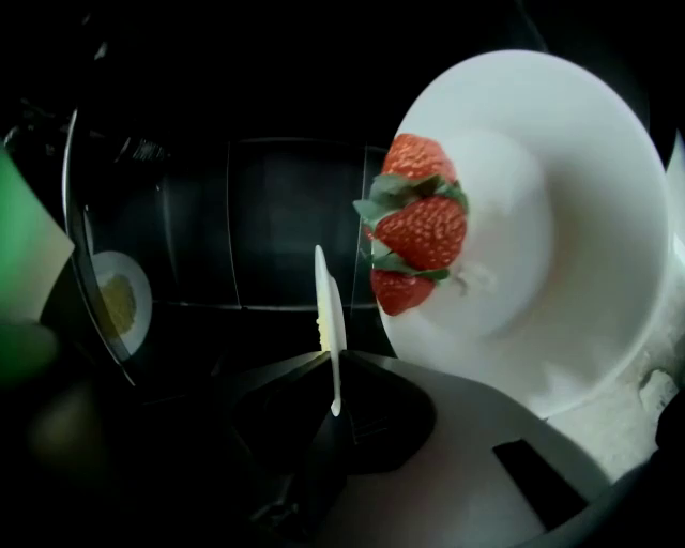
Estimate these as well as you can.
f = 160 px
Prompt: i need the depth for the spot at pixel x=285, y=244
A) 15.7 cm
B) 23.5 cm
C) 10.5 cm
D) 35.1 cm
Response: B)

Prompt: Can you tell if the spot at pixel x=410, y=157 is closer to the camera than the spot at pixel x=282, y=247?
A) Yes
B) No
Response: A)

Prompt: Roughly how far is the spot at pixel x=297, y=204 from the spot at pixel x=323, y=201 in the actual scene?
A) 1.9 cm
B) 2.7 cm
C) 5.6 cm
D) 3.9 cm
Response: D)

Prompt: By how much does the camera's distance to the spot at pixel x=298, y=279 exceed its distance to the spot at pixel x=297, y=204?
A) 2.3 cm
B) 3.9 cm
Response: B)

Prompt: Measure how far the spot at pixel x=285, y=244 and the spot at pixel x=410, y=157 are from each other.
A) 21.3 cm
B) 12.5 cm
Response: A)

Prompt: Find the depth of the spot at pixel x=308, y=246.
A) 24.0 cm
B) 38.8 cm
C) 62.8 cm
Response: A)

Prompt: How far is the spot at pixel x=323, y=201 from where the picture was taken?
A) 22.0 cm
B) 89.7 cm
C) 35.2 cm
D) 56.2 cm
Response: A)

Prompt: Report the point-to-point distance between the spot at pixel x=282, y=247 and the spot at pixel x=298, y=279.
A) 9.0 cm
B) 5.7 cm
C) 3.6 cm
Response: B)

